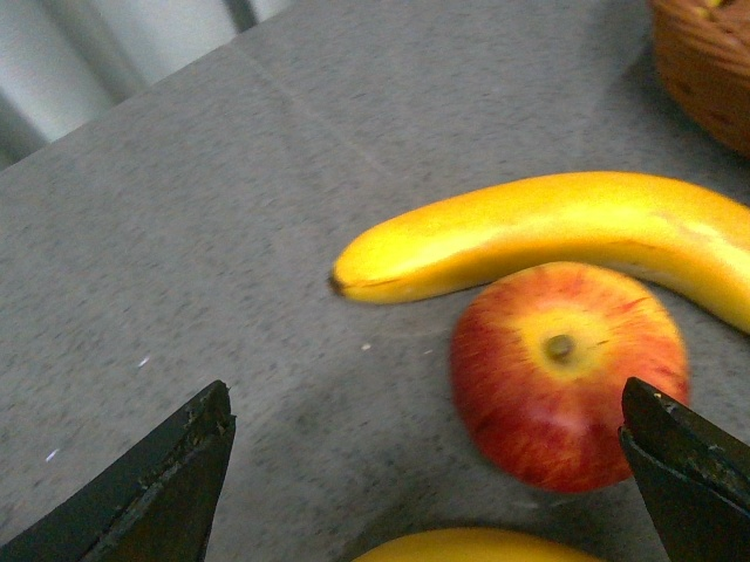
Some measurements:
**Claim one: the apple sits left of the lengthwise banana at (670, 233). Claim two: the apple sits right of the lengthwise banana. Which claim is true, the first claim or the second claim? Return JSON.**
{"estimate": "the first claim"}

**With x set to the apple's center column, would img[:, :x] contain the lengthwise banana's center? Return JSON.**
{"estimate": "no"}

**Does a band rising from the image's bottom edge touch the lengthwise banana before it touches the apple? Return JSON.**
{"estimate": "no"}

